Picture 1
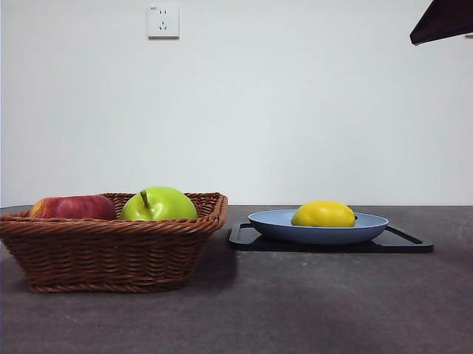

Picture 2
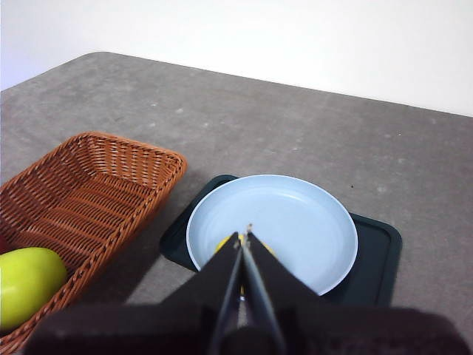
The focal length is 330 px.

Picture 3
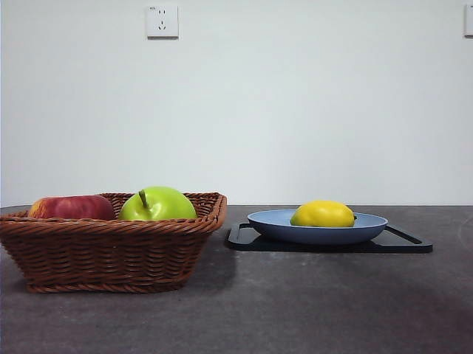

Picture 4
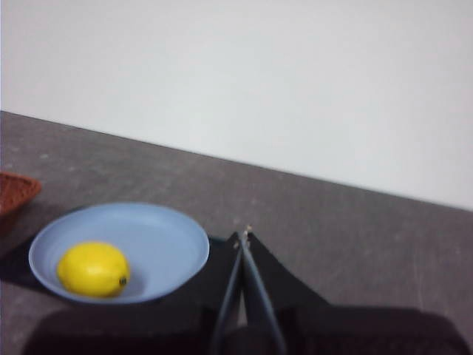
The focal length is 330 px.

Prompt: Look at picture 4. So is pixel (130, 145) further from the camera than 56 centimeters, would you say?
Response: yes

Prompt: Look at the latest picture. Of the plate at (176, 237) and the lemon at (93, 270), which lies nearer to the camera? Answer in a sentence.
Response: Comparing the plate at (176, 237) with the lemon at (93, 270), the nearer to the camera is the lemon.

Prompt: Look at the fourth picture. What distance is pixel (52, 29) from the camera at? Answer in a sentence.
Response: The distance from the camera to pixel (52, 29) comes out to 78.6 centimeters.

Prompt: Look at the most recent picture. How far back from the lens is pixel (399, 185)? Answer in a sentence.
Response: The distance from the camera to pixel (399, 185) is 76.7 centimeters.

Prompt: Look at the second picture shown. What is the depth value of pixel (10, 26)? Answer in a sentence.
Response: The estimated depth of pixel (10, 26) from the camera is 106.5 centimeters.

